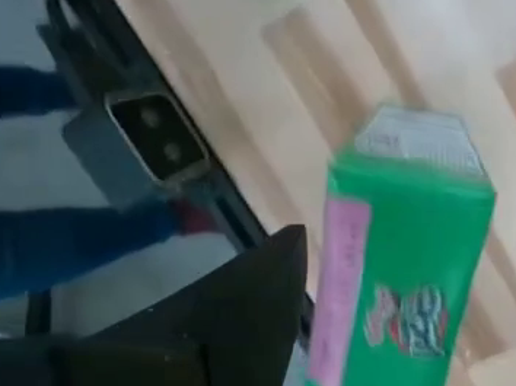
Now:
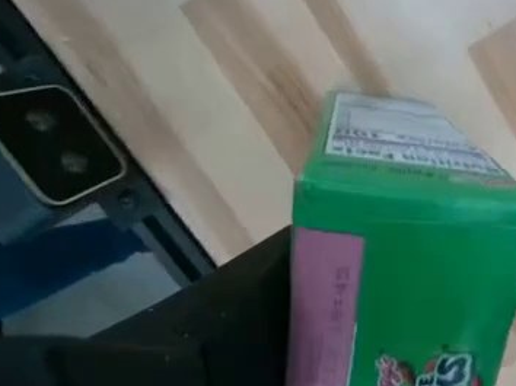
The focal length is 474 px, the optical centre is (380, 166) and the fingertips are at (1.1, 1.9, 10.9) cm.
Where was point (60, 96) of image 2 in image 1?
[163, 101]
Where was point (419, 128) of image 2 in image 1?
[434, 136]
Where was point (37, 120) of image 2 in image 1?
[148, 118]
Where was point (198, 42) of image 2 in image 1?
[273, 61]
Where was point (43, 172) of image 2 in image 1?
[153, 159]
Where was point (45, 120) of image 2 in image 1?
[153, 118]
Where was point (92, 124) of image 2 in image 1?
[185, 123]
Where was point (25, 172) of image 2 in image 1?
[142, 158]
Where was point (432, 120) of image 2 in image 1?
[449, 130]
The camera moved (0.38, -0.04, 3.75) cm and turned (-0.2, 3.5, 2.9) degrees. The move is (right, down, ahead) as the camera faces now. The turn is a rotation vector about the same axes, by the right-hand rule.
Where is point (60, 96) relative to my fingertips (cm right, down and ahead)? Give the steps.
Match in image 1: (163, 101)
Lens distortion: small
With the camera's turn undone = (163, 101) rotated by (0.2, -3.5, -2.9) degrees = (124, 109)
Disparity in x = 124 − 60 = 64 px
Pixels from centre = 124 − 380 = -256 px
Depth = (focal length × move right − pixels from centre × move ahead) ÷ disparity = (474 × 0.38 − (-256) × 3.75) ÷ 64 = (180.12 − (-960)) ÷ 64 = 1140.12 ÷ 64 = 17.8 cm
Right of the camera ≈ -12.2 cm
Down from the camera ≈ -2.6 cm
From the fingertips = (right, down, depth) − fingertips = (-12.2, -2.6, 17.8) − (1.1, 1.9, 10.9) = (-13.3, -4.5, 6.9) cm
Between the fingers? no
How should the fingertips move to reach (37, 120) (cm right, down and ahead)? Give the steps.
Match in image 1: (148, 118)
Lens distortion: small
With the camera's turn undone = (148, 118) rotated by (0.2, -3.5, -2.9) degrees = (109, 128)
Disparity in x = 109 − 37 = 72 px
Pixels from centre = 109 − 380 = -271 px
Depth = (focal length × move right − pixels from centre × move ahead) ÷ disparity = (474 × 0.38 − (-271) × 3.75) ÷ 72 = (180.12 − (-1016.25)) ÷ 72 = 1196.37 ÷ 72 = 16.6 cm
Right of the camera ≈ -12.2 cm
Down from the camera ≈ -1.7 cm
From the fingertips = (right, down, depth) − fingertips = (-12.2, -1.7, 16.6) − (1.1, 1.9, 10.9) = (-13.3, -3.6, 5.7) cm
Between the fingers? no
